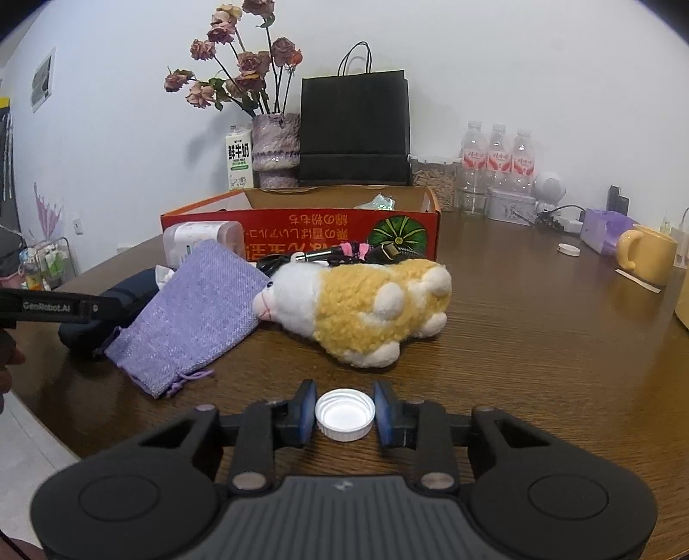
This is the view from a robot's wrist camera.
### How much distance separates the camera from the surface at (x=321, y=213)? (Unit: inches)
about 12.1 in

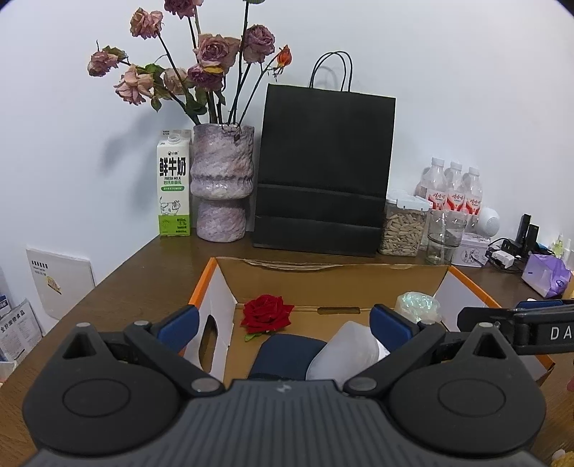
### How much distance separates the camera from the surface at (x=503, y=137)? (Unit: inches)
about 21.0 in

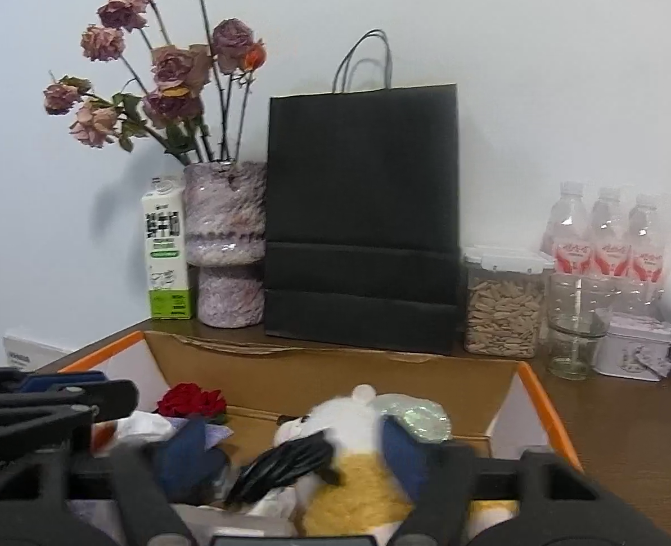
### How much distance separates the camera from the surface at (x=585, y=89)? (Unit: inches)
about 19.5 in

